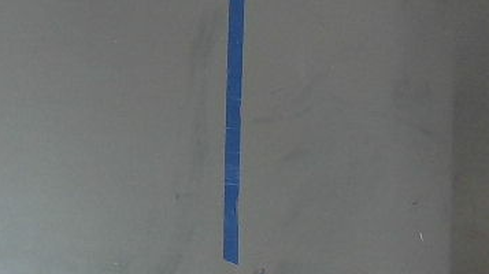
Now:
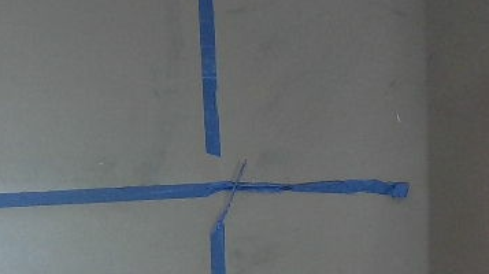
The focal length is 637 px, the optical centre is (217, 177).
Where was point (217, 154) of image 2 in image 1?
[234, 261]
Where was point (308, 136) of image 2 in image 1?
[329, 249]
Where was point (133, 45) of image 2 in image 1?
[157, 148]
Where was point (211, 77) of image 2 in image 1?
[234, 184]
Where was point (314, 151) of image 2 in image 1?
[333, 264]
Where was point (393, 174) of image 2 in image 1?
out of view
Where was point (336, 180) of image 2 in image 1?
out of view
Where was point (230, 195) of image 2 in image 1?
out of view
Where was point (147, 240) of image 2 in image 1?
out of view
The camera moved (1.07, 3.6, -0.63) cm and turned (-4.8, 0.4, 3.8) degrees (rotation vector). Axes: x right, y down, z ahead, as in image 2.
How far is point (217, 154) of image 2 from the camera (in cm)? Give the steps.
Same point in image 1: (234, 261)
Lens distortion: small
Without the rotation = (234, 261) rotated by (4.8, -0.4, -3.8) degrees = (233, 206)
Parallax in y = 206 - 154 = 52 px
Pixels from centre = 206 - 177 = 29 px
Depth = (focal length · move down - pixels from centre · move ahead) / parallax = (637 · 3.6 - 29 · (-0.63)) / 52 = (2293.2 - (-18.27)) / 52 = 2311.47 / 52 = 44.5 cm
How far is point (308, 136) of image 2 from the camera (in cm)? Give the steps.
Same point in image 1: (329, 249)
Lens distortion: small
Without the rotation = (329, 249) rotated by (4.8, -0.4, -3.8) degrees = (327, 188)
Parallax in y = 188 - 136 = 52 px
Pixels from centre = 188 - 177 = 11 px
Depth = (focal length · move down - pixels from centre · move ahead) / parallax = (637 · 3.6 - 11 · (-0.63)) / 52 = (2293.2 - (-6.93)) / 52 = 2300.13 / 52 = 44.2 cm
